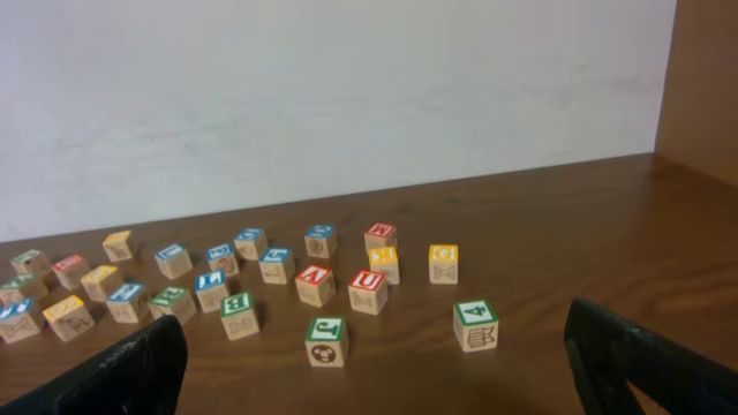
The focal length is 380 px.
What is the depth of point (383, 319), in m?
0.367
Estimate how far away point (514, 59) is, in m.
0.572
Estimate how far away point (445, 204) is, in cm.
56.9
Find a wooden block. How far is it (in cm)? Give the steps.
Position in the image: (67, 316)
Edge pixels: (59, 302), (78, 335)
Size in the image = sqrt((78 - 59)^2 + (335 - 302)^2) = 38 px
Real size ≈ 4.0 cm
Depth = focal length * real size / size in the image = 380 * 4.0 / 38 = 40.0 cm
